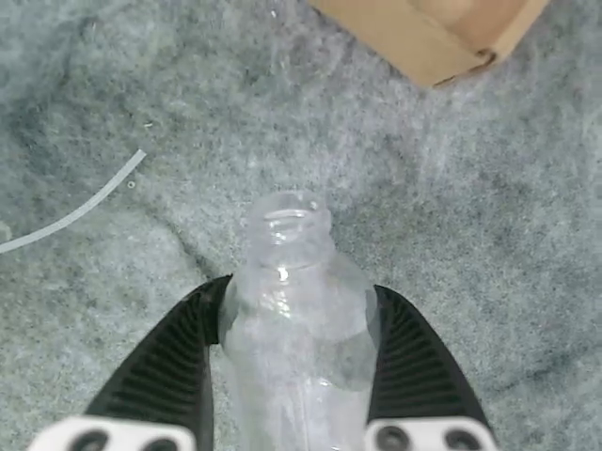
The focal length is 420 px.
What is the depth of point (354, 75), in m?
0.161
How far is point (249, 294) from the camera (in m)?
0.118
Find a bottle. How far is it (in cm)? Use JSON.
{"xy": [299, 321], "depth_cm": 11.6}
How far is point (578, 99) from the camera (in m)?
0.167
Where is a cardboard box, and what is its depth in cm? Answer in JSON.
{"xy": [437, 41], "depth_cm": 11.8}
